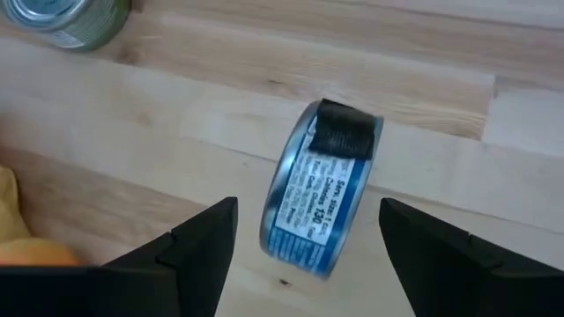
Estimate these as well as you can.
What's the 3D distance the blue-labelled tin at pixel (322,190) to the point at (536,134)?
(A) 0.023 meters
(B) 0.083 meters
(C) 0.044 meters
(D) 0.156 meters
D
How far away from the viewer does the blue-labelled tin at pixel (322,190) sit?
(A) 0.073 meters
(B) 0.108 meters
B
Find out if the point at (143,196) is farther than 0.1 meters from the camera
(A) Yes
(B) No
A
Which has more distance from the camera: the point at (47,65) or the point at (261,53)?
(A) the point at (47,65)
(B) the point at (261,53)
A
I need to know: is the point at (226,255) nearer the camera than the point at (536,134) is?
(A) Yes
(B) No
A
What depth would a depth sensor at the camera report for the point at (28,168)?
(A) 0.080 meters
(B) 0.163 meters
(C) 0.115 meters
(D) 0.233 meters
D
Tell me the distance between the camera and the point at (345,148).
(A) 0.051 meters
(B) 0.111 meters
B
